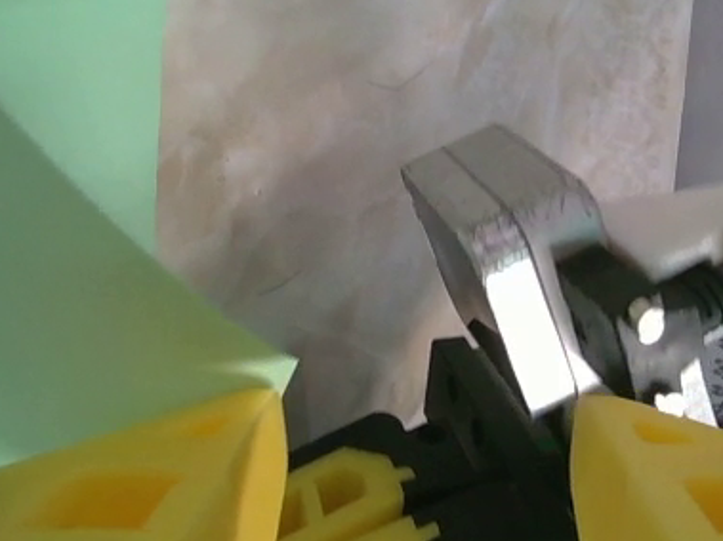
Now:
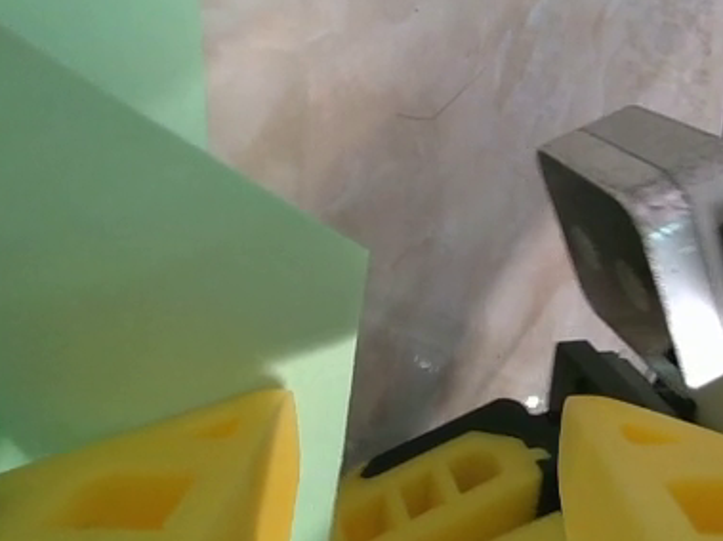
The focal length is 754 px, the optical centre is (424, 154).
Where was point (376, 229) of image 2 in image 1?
[345, 182]
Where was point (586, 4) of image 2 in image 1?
[541, 8]
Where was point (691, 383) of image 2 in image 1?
moved
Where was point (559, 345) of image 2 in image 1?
moved
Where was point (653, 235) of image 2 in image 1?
moved
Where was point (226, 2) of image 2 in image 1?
out of view
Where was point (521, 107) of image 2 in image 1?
[479, 93]
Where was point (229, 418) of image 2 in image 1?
on the gripper
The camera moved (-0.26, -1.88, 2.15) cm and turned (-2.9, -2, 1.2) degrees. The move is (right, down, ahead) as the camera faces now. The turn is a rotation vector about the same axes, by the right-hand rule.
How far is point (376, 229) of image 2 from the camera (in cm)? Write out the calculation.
Same point in image 1: (345, 182)
Lens distortion: small
Without the rotation = (345, 182) rotated by (2.9, 2, -1.2) degrees = (372, 145)
Disparity in y = 145 - 229 = -84 px
Pixels from centre = 145 - 154 = -9 px
Depth = (focal length · move down - pixels from centre · move ahead) / disparity = (754 · (-1.88) - (-9) · 2.15) / (-84) = (-1417.52 - (-19.35)) / (-84) = -1398.17 / (-84) = 16.6 cm
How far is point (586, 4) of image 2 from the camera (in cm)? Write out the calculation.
Same point in image 1: (541, 8)
Lens distortion: small
Without the rotation = (541, 8) rotated by (2.9, 2, -1.2) degrees = (566, -36)
Disparity in y = -36 - 4 = -40 px
Pixels from centre = -36 - 154 = -190 px
Depth = (focal length · move down - pixels from centre · move ahead) / disparity = (754 · (-1.88) - (-190) · 2.15) / (-40) = (-1417.52 - (-408.5)) / (-40) = -1009.02 / (-40) = 25.2 cm
